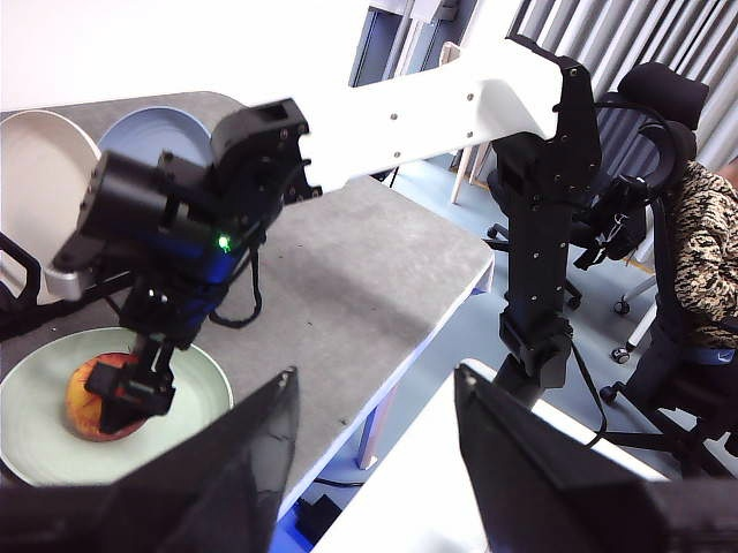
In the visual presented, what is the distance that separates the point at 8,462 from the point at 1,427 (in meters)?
0.042

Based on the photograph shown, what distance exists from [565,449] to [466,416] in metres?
0.031

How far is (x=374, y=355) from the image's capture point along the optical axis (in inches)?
27.13

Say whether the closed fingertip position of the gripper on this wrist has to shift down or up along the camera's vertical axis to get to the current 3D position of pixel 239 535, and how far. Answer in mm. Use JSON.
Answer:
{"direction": "down", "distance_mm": 18}

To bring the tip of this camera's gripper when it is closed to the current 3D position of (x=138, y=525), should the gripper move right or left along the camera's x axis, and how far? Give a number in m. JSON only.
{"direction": "left", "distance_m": 0.027}

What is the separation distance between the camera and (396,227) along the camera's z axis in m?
1.001

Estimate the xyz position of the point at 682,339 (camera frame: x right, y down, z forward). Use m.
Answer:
(0.899, 0.184, 1.555)

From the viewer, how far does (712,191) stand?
150.1cm

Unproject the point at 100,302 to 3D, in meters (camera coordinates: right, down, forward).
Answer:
(-0.321, 0.029, 0.611)

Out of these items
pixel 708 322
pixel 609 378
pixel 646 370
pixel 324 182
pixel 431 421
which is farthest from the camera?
pixel 609 378

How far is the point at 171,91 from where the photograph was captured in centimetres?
117.9

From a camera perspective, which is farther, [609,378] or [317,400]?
[609,378]

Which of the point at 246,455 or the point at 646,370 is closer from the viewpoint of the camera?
the point at 246,455

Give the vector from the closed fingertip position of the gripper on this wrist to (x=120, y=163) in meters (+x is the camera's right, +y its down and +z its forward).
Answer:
(-0.156, -0.097, 0.188)

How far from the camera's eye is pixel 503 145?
463 millimetres

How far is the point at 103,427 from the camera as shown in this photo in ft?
1.410

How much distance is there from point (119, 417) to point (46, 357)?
151 millimetres

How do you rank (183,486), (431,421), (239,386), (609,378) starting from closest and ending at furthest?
(183,486)
(239,386)
(431,421)
(609,378)

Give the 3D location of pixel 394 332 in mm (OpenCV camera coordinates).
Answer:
(25, 79, 742)

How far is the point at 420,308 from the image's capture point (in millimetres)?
811

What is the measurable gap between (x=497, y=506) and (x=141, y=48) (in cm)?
118.4

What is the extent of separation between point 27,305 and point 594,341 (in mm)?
2350

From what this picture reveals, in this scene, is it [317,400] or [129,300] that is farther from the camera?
[317,400]

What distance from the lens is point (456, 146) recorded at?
0.388m

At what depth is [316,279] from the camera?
782mm

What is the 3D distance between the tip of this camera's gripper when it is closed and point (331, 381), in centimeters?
50.5

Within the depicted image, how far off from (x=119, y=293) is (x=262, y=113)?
403 mm
